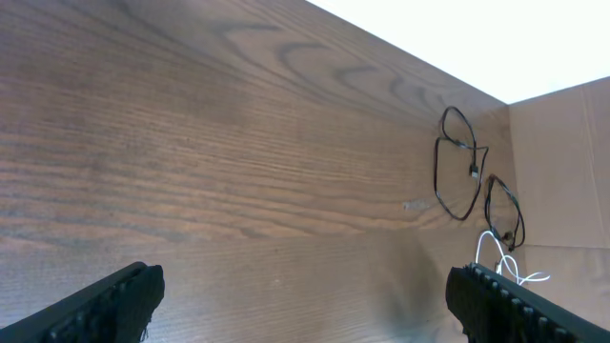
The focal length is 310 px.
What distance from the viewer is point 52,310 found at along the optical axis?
65 millimetres

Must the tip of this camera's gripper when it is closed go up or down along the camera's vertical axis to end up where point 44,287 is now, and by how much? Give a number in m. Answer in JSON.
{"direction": "down", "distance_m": 0.061}

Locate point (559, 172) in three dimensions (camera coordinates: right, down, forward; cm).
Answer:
(66.6, 0.3, 80.7)

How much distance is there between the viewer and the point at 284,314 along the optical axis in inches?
14.96

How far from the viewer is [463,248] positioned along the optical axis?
0.66 metres

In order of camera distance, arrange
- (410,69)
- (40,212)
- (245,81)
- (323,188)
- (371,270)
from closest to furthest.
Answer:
(40,212), (245,81), (323,188), (371,270), (410,69)

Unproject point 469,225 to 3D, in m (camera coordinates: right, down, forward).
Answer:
(0.361, 0.119, 0.685)

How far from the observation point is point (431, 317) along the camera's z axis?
56.0cm

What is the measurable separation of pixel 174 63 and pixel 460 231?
62.3 centimetres

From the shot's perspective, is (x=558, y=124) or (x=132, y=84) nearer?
(x=132, y=84)

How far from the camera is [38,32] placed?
0.881 ft

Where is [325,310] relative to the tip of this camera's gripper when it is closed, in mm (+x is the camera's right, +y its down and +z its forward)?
(26, 153, 323)

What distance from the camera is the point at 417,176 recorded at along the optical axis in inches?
23.17

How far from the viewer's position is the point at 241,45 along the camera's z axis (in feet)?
1.28

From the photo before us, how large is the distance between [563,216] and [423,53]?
22.89 inches

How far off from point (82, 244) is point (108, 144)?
93mm

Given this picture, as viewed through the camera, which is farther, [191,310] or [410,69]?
[410,69]

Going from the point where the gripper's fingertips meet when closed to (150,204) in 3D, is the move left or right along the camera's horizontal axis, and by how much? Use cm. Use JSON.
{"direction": "left", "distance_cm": 15.5}

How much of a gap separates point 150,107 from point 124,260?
0.15 m

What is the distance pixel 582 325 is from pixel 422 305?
21.75 inches

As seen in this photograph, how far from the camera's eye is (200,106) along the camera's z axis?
0.35 m

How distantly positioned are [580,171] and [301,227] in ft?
2.59

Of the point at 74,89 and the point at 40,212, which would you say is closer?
the point at 40,212

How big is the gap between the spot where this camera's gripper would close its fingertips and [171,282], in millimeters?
263

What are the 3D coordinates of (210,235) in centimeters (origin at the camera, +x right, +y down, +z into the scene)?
(-10.6, 7.0, 33.8)

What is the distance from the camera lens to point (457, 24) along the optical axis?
0.54 m

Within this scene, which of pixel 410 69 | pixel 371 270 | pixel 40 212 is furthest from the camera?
pixel 410 69
